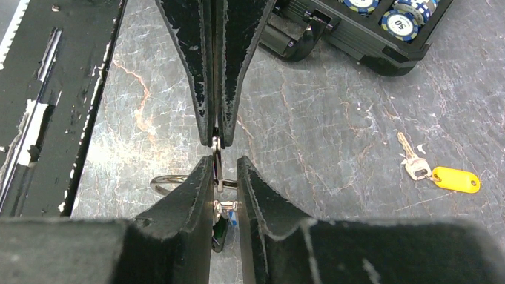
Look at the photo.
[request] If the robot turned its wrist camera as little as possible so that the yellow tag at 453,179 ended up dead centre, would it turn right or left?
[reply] right
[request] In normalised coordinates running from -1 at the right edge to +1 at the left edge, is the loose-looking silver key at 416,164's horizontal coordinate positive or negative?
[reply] negative
